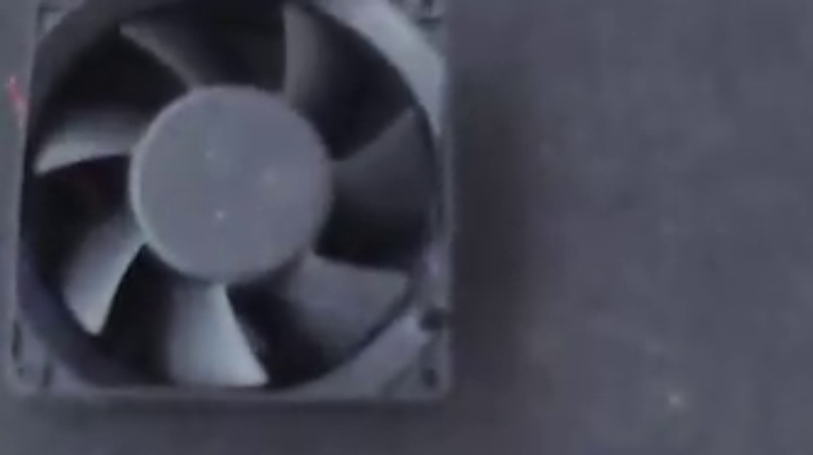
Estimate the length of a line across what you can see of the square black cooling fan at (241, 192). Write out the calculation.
Real size ≈ 9.3 cm
Edge pixels: (17, 186), (448, 199)
Apparent size = √((448 - 17)² + (199 - 186)²) = 431 px
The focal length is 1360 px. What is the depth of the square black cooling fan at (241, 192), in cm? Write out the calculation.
Depth = focal length · real size / apparent size = 1360 · 9.3 / 431 = 29.3 cm
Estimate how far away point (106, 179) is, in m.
0.283
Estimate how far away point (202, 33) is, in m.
0.292
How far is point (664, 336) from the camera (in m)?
0.330
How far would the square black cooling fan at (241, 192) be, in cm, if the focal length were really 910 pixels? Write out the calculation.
Depth = focal length · real size / apparent size = 910 · 9.3 / 431 = 19.6 cm
